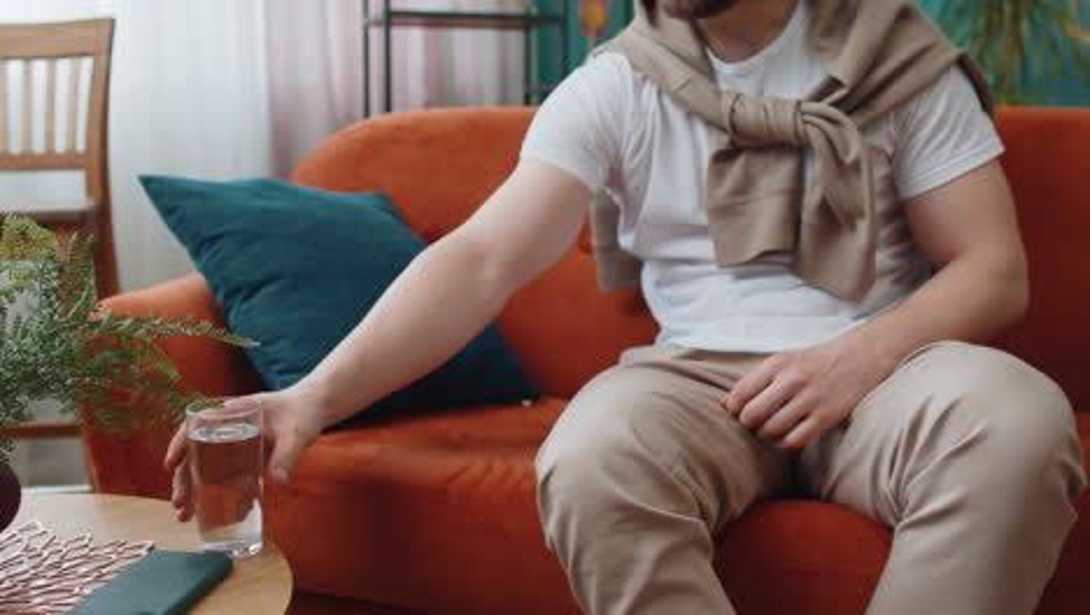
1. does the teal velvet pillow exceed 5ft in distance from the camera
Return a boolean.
true
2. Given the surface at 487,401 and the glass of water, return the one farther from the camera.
The surface at 487,401 is more distant.
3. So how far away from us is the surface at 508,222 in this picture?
5.8ft from the camera.
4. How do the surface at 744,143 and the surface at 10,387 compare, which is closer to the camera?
Pretty sure it's the surface at 10,387.
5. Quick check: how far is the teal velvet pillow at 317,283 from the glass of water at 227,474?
They're about 1.8ft apart.
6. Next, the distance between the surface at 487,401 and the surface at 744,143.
It comes to 1.5ft.
